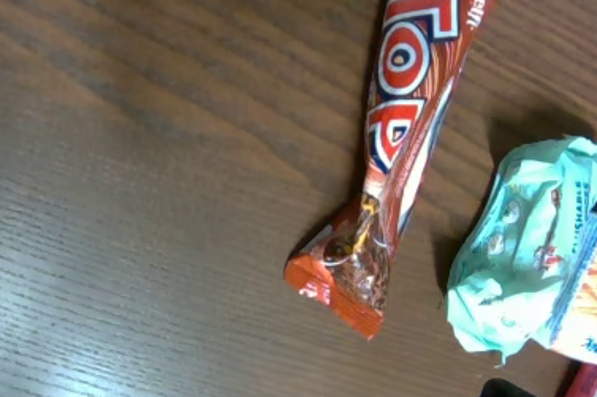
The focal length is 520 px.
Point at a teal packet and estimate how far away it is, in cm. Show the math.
Pixel: (515, 263)
Edge pixels: (475, 351), (575, 137)
Size in the image = sqrt((575 - 475)**2 + (351 - 137)**2) = 236 px
Physical size ~ 11.2 cm
Depth = focal length * physical size / size in the image = 520 * 11.2 / 236 = 24.7 cm
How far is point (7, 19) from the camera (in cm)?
21.4
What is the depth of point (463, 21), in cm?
21.3
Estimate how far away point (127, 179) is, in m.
0.236
